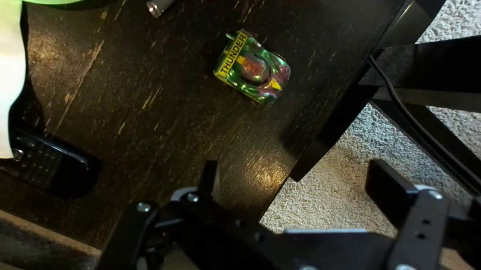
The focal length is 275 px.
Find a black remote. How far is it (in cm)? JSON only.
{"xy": [52, 165], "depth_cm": 30.2}
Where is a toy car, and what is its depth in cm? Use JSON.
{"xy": [254, 70], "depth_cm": 27.5}
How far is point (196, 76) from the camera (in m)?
0.315
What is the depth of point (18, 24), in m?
0.281
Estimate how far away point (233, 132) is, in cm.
33.4
